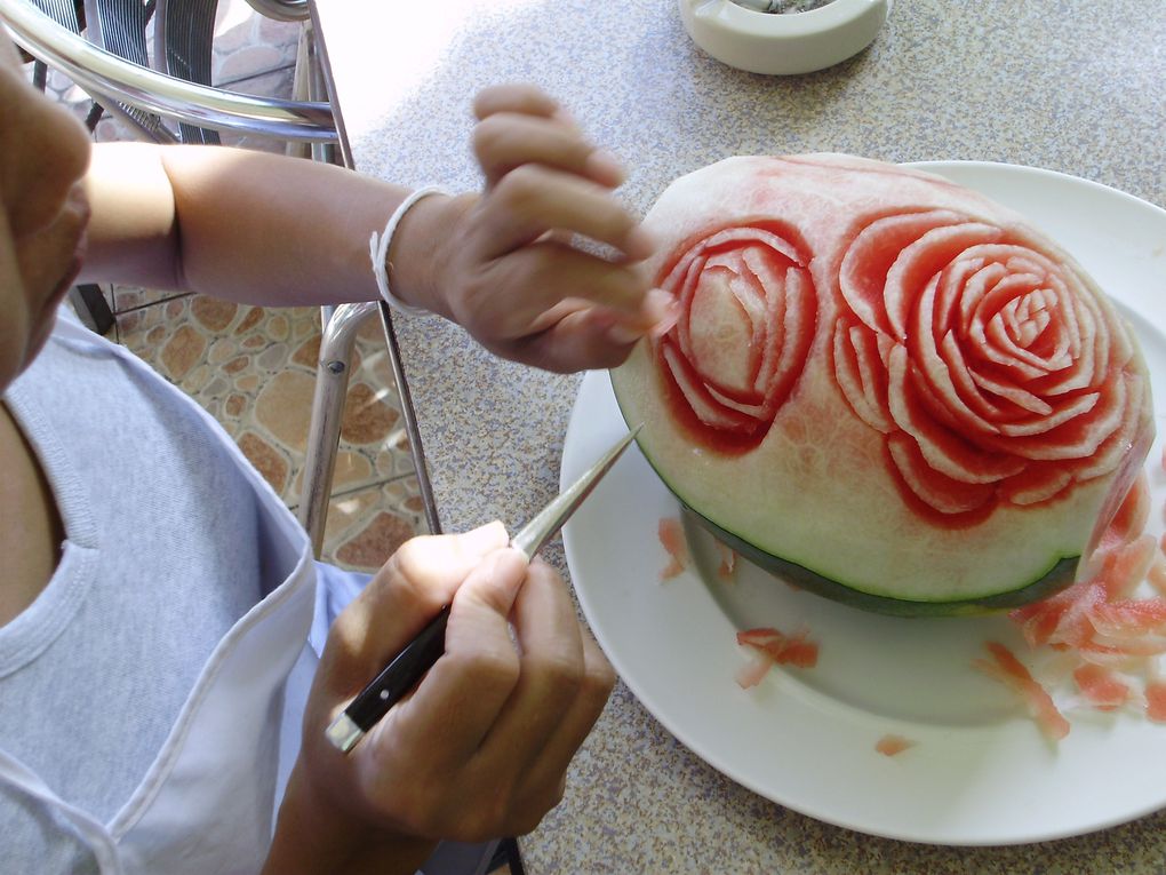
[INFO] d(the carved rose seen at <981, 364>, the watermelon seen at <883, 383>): 4.1 centimeters
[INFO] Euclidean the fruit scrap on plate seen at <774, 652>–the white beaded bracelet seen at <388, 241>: 28.6 centimeters
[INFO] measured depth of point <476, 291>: 58.8 centimeters
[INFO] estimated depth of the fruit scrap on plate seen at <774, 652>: 60.6 centimeters
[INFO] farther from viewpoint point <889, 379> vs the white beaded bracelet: the white beaded bracelet
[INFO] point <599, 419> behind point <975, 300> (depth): 12.3 centimeters
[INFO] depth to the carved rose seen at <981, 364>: 54.5 centimeters
